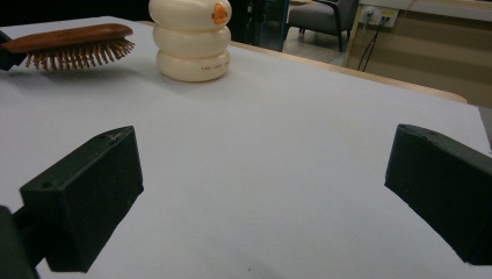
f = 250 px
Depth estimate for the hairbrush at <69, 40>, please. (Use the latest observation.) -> 11.5 inches.
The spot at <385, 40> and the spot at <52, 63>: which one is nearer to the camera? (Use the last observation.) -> The spot at <52, 63>.
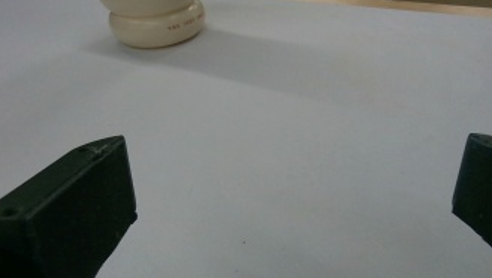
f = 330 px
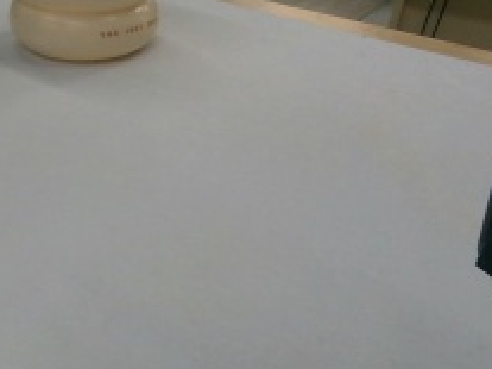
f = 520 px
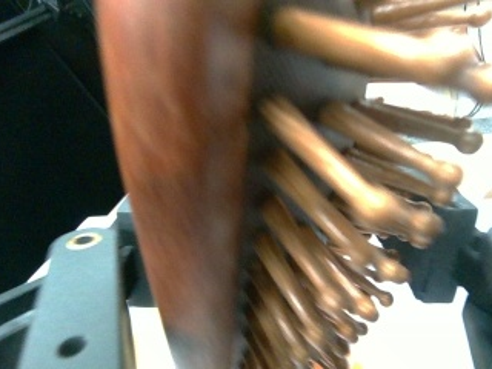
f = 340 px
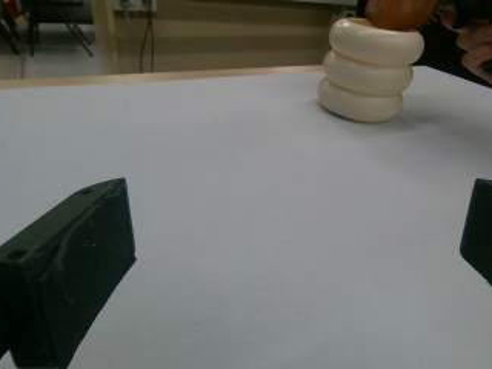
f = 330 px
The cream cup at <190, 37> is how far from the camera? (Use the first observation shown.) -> 11.9 inches.
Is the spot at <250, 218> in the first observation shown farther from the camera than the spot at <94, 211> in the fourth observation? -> No.
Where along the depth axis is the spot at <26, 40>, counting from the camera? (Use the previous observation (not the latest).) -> 40.8 inches.
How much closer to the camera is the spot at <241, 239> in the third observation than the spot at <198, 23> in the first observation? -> 3.4 inches.
